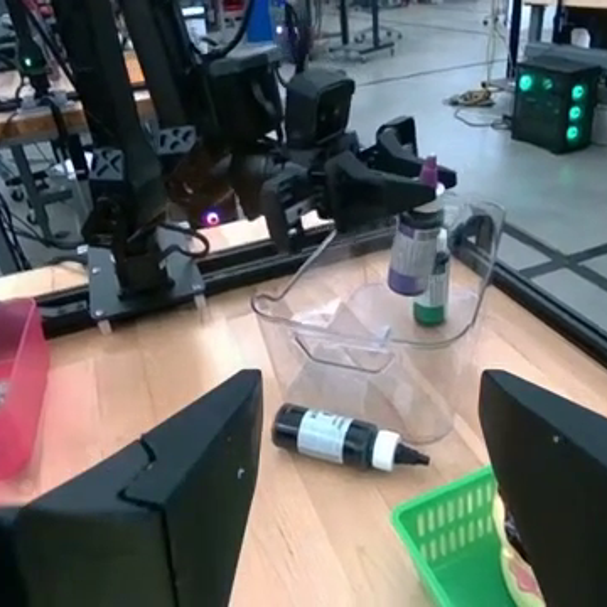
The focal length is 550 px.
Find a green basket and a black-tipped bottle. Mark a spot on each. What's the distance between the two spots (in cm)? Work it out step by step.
Green basket: at (442, 521), depth ≈ 33.2 cm
Black-tipped bottle: at (338, 439), depth ≈ 40.3 cm
Offset in the image plane ≈ 7.0 cm
Depth offset = 40.3 − 33.2 = 7.1 cm
Straight-line distance = √(offset in the image plane² + depth offset²) = √(7.0² + 7.1²) = 10.0 cm
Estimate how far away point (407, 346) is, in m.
0.373
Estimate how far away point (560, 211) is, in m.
2.670
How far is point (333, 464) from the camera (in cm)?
41.9
